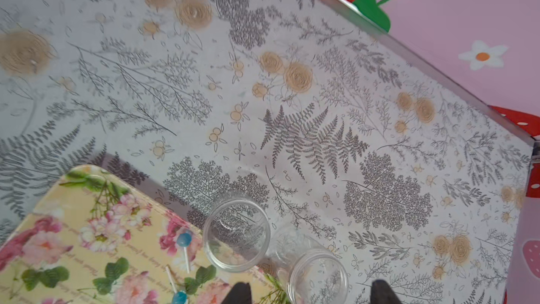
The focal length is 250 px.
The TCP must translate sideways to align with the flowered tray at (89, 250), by 23 centimetres left.
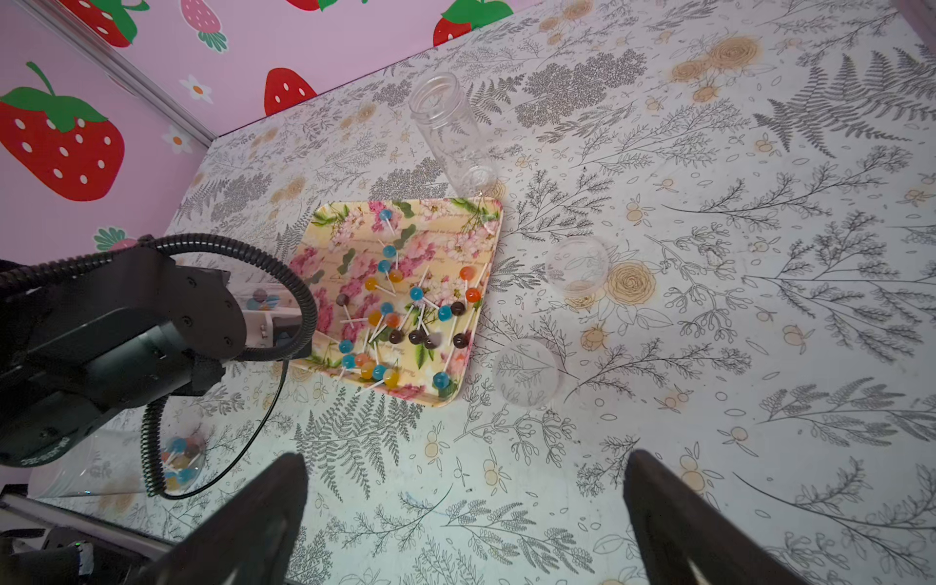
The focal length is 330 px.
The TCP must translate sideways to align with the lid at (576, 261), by 11 centimetres right.
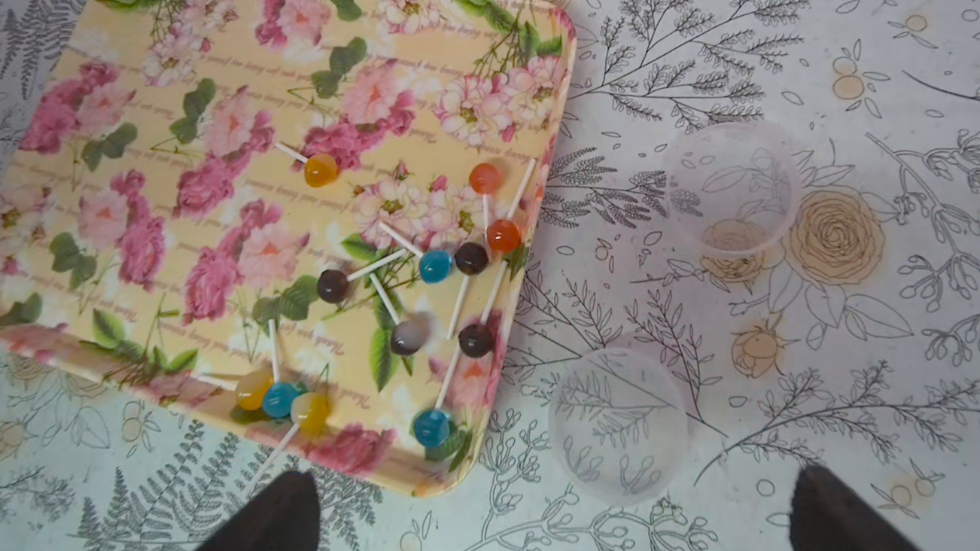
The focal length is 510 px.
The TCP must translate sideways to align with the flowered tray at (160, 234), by 21 centimetres left.
